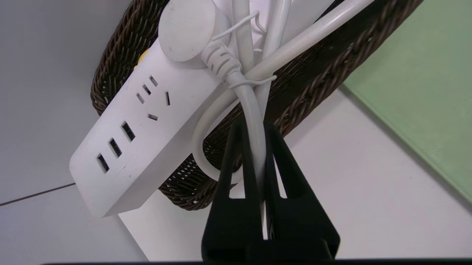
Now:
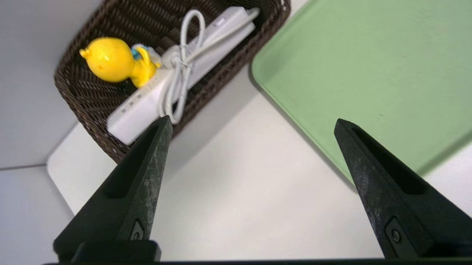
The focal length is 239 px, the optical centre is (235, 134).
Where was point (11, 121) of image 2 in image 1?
[56, 144]
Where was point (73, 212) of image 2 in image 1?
[128, 229]
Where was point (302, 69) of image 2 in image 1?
[418, 61]
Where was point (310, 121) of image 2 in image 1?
[431, 138]
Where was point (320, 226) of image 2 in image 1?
out of view
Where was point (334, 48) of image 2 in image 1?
out of view
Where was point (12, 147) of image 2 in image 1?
[61, 167]
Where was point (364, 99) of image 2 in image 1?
out of view
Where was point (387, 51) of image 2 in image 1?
out of view
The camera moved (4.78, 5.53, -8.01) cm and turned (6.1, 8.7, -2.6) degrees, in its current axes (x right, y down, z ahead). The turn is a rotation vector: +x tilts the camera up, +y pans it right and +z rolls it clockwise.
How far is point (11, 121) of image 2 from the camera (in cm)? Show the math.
Match in image 1: (56, 144)
Lens distortion: small
With the camera's turn undone = (56, 144) rotated by (-6.1, -8.7, 2.6) degrees = (-12, 163)
Disparity in y = 163 - 121 = 42 px
Pixels from centre = 163 - 134 = 29 px
Depth = (focal length × move down - pixels from centre × move ahead) / disparity = (239 × 5.53 - 29 × (-8.01)) / 42 = (1321.67 - (-232.29)) / 42 = 1553.96 / 42 = 37.0 cm
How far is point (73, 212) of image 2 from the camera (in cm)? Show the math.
Match in image 1: (128, 229)
Lens distortion: small
With the camera's turn undone = (128, 229) rotated by (-6.1, -8.7, 2.6) degrees = (68, 264)
Disparity in y = 264 - 212 = 52 px
Pixels from centre = 264 - 134 = 130 px
Depth = (focal length × move down - pixels from centre × move ahead) / disparity = (239 × 5.53 - 130 × (-8.01)) / 52 = (1321.67 - (-1041.3)) / 52 = 2362.97 / 52 = 45.4 cm
